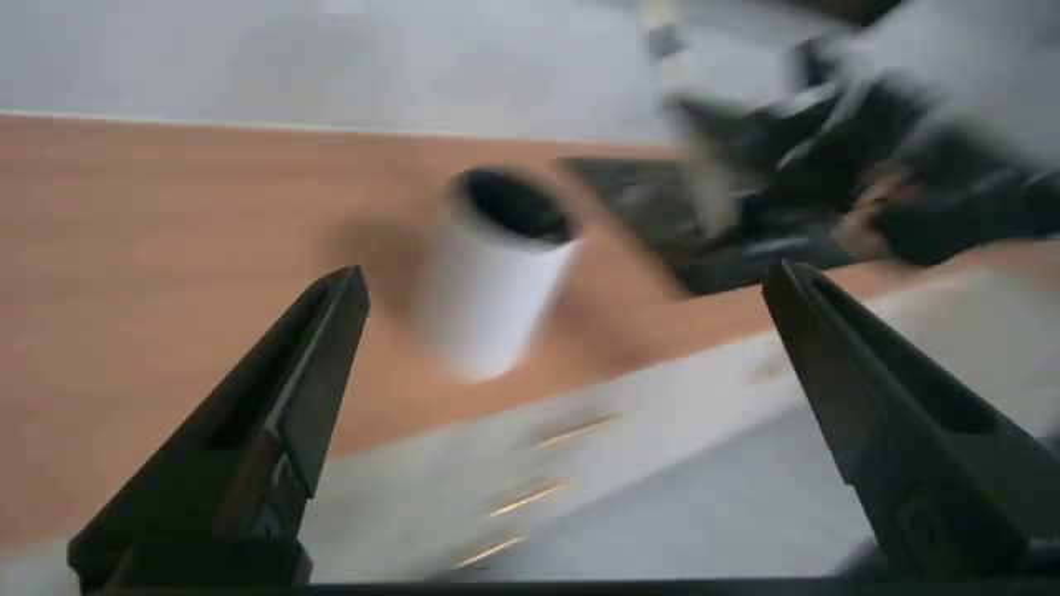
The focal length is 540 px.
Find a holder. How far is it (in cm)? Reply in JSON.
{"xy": [489, 272], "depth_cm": 54.6}
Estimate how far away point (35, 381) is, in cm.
46.1
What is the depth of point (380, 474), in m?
0.637
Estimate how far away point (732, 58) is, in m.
1.351
